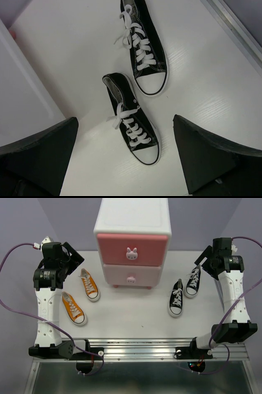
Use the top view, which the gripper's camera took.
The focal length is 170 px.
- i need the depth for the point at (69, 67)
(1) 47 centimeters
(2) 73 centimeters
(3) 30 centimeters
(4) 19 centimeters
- 1
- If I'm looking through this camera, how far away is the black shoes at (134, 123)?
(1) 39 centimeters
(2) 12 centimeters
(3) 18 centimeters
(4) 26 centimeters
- 1
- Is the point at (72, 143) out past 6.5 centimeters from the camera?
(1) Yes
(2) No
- 1
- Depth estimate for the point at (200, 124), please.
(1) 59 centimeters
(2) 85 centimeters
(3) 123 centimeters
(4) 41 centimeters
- 4
